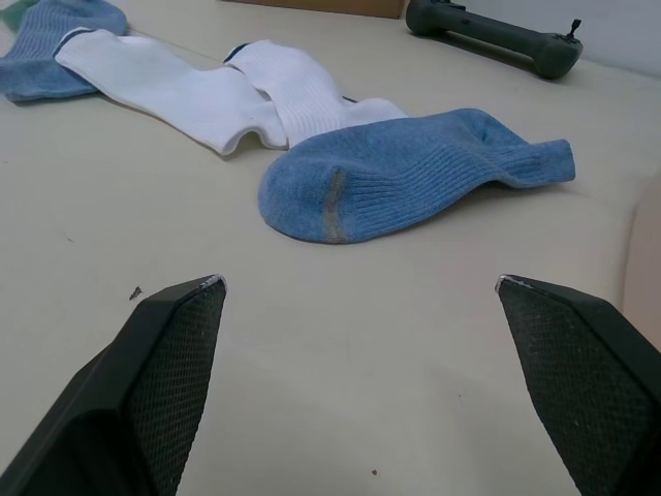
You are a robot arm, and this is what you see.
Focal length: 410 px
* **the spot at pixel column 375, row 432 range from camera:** 12.7 cm.
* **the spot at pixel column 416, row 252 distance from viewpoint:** 19.5 cm.
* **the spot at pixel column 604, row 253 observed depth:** 21.4 cm.
